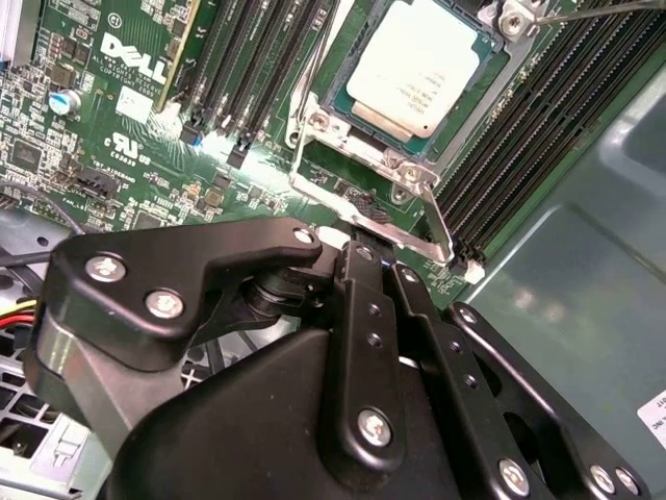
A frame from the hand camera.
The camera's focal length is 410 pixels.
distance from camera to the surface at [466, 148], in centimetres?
roughly 18.5 cm
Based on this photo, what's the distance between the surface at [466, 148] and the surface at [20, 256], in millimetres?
roughly 212 mm
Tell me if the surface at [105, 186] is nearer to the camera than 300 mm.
yes
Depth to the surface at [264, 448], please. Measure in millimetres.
roughly 60 mm
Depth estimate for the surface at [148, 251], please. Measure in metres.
roughly 0.081 m
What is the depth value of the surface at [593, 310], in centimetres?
roughly 15.4 cm
